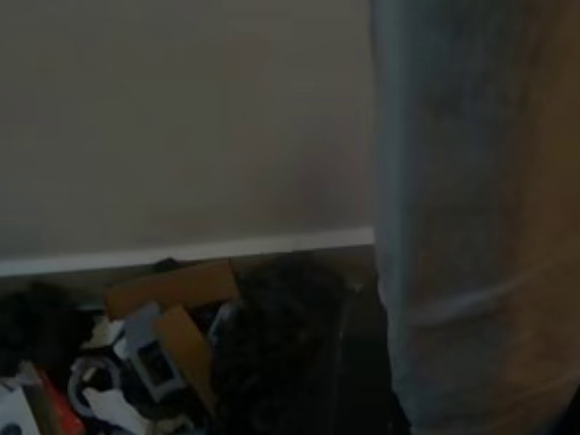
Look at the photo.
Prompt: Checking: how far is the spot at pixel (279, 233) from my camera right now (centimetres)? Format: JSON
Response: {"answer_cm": 67.8}

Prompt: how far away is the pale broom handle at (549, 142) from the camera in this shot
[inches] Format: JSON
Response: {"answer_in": 2.1}

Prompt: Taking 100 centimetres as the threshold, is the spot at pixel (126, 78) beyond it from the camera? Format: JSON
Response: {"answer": false}

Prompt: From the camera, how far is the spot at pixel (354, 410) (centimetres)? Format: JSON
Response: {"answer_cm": 6.8}

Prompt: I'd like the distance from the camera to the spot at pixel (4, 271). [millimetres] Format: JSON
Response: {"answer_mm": 684}

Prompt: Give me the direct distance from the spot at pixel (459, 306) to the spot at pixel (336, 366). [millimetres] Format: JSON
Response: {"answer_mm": 18}

